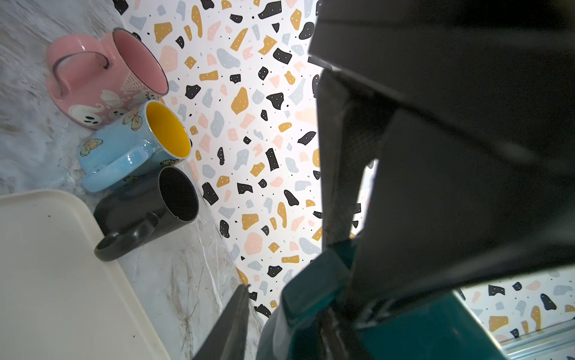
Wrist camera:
Prompt: Sliding a ruler held flat across the picture from its top edge downward, which of the blue mug seen at (144, 141) or the black mug seen at (152, 206) does the ruler reach first?
Response: The blue mug.

Prompt: Sliding the pink mug seen at (106, 75) straight sideways out of the frame, which way is the longer trip, left or right?
Response: Right.

Prompt: Which has less clearance from the photo's top edge, the black mug seen at (152, 206) or the blue mug seen at (144, 141)?
Response: The blue mug.

